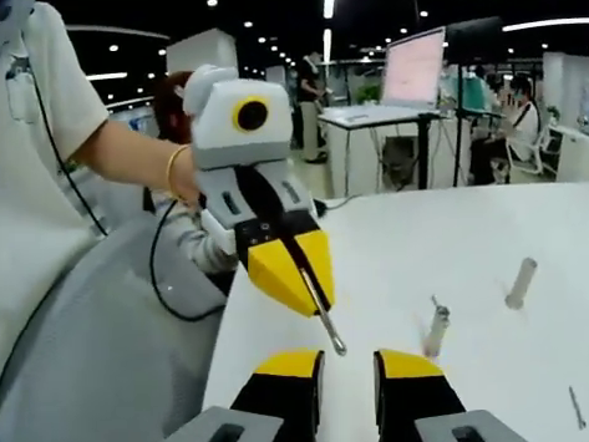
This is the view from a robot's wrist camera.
Between the point at 406,148 and the point at 142,369, what's the distance (m)? Roughly is fine. Leave out the unit.
Answer:
2.4
How far away does the point at 406,148 sit from the point where this was shot (m)? Roughly is fine. Leave out the unit.
Answer:
2.1
What depth would a depth sensor at the camera report for the point at 467,183 (m)? Roughly is fine. Leave out the unit.
Answer:
1.9
Camera distance of the point at 142,369 (m)? Roughly is fine. Leave out the unit.
Answer:
0.2
How far away from the viewer does the point at 187,51 sit (m)? Roughly is fine. Leave out the unit.
Answer:
3.6
Tell me how far into the scene the point at 509,70 sits, measured from the camera. Report lengths in m. Roughly is fine. Leave out the unit.
Answer:
3.5
